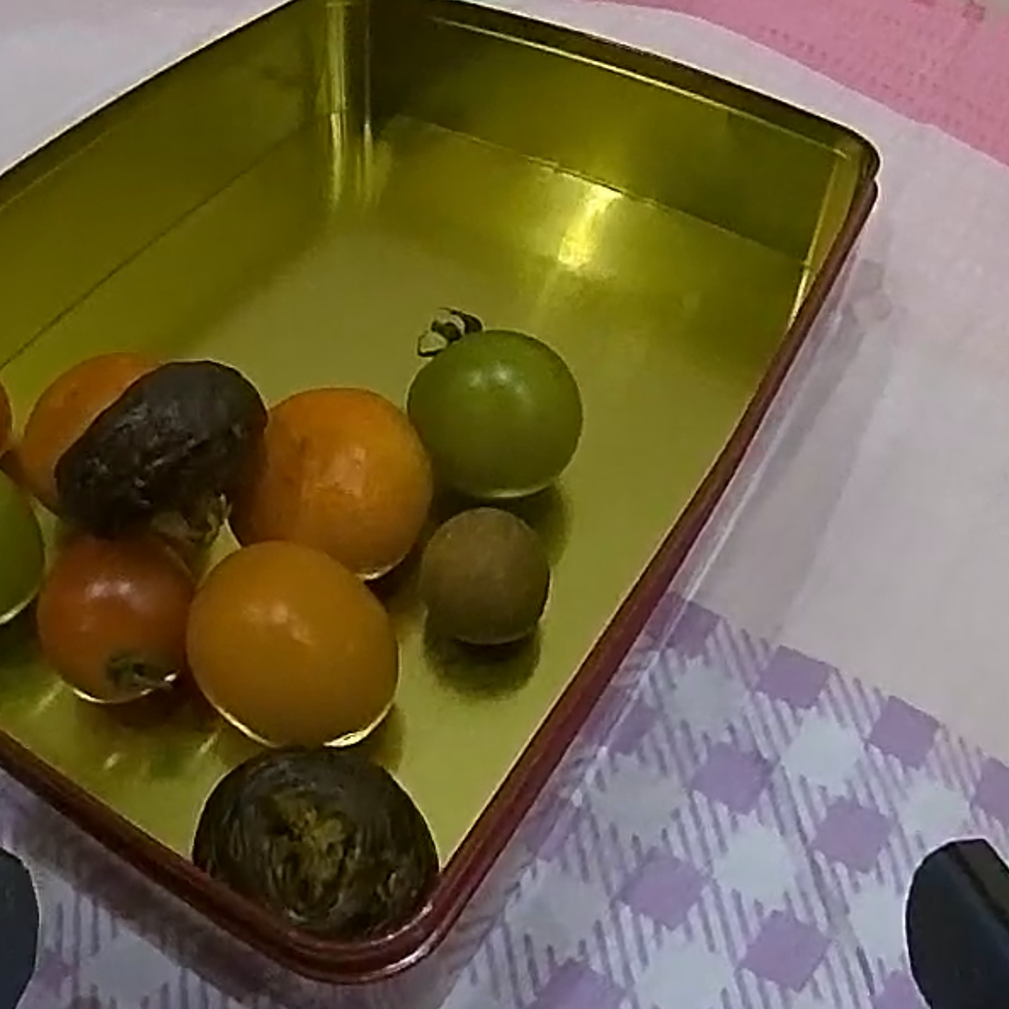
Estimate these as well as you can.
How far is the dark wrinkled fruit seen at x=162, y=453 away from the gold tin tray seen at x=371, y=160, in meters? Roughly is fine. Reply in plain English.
Somewhere around 0.17 m.
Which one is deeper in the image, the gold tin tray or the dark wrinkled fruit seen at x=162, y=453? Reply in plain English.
The gold tin tray, by depth.
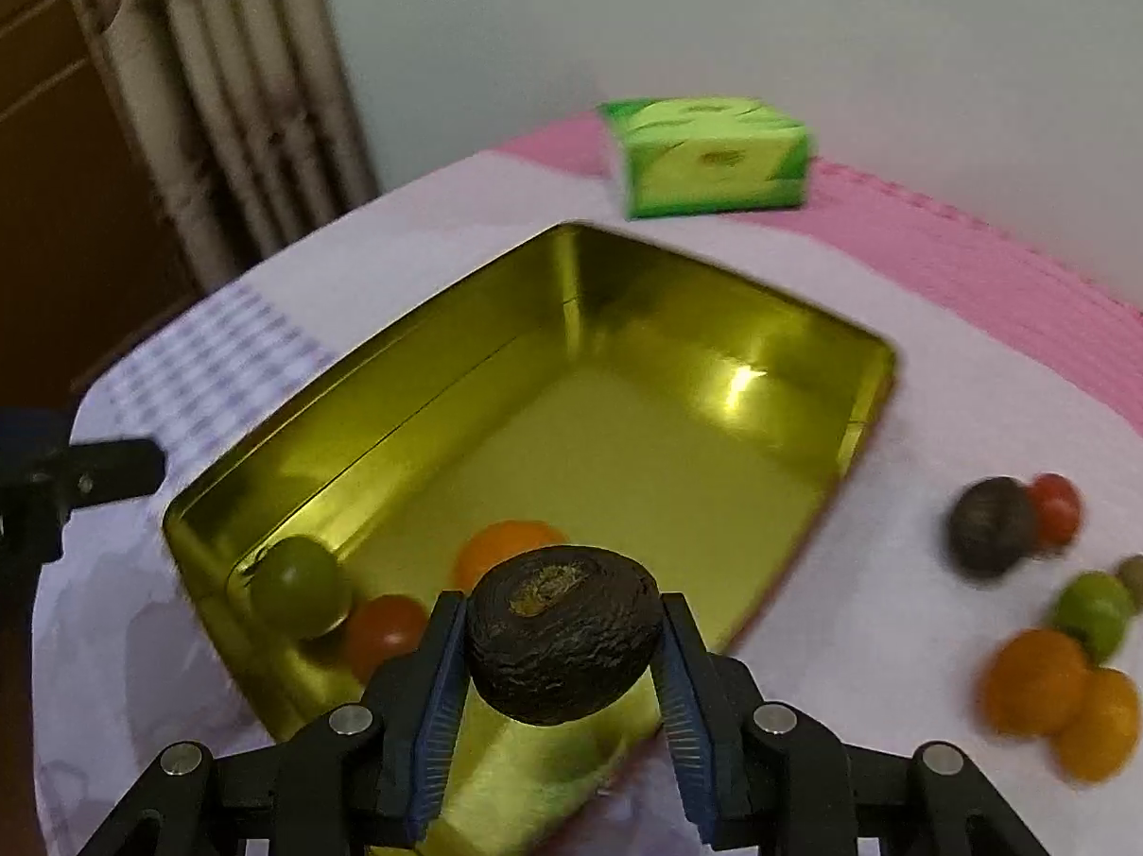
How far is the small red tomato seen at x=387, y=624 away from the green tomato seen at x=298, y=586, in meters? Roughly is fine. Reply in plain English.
Somewhere around 0.04 m.
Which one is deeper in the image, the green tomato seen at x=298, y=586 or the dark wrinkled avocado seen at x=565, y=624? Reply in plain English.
The green tomato, by depth.
